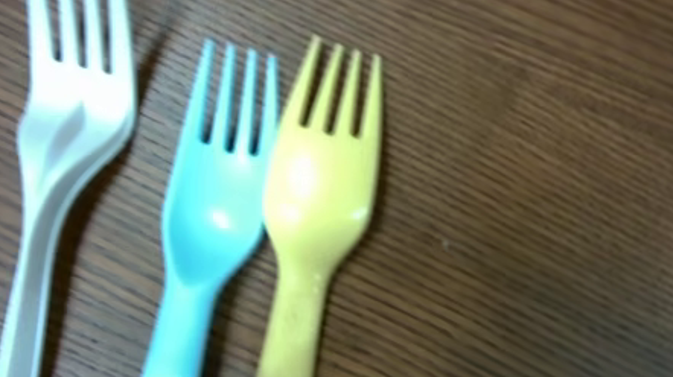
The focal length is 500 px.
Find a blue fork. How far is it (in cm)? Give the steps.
Pixel: (212, 204)
Edges: (161, 221), (261, 235)
Size in the image = sqrt((261 - 161)^2 + (235 - 221)^2) = 101 px
Physical size ≈ 2.4 cm
Depth = focal length * physical size / size in the image = 500 * 2.4 / 101 = 11.9 cm
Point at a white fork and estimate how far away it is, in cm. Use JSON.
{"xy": [79, 110], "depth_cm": 12.3}
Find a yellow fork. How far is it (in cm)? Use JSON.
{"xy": [320, 186], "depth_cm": 11.6}
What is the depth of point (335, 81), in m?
0.13
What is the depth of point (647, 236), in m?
0.13
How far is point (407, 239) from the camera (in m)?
0.13
